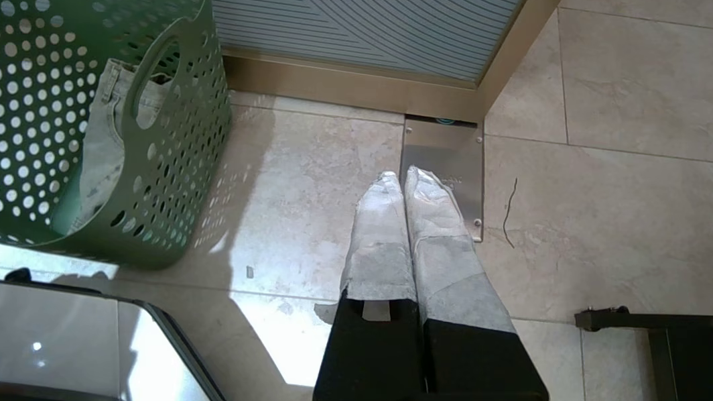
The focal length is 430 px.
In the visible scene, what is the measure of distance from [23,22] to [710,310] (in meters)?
1.158

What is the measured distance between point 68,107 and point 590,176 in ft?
3.008

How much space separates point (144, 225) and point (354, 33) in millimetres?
392

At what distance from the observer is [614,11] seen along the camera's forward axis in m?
0.932

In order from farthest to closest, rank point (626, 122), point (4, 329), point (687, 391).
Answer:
point (626, 122) > point (687, 391) > point (4, 329)

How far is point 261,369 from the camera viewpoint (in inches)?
26.58

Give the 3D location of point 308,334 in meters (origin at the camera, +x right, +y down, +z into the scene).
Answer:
(-0.076, 0.215, 0.695)

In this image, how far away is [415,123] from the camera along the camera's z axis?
823 millimetres

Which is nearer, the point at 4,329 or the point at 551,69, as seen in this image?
the point at 4,329

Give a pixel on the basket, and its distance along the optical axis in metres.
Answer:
(37,92), 0.634 metres

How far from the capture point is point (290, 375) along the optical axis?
0.675 meters

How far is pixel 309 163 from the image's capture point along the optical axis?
78.8 cm

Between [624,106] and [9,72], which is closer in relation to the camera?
[9,72]

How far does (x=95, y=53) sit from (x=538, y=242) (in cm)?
81.5

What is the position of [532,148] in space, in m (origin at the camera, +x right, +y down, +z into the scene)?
(0.339, -0.099, 0.824)

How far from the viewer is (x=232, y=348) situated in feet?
2.248

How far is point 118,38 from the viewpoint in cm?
70.0

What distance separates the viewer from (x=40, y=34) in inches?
24.26
